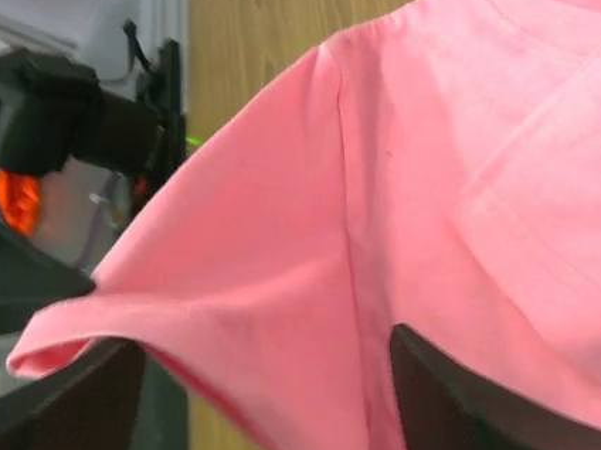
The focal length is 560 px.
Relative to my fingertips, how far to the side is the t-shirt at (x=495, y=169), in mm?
Right 91mm.
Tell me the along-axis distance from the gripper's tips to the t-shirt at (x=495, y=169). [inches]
3.7in.
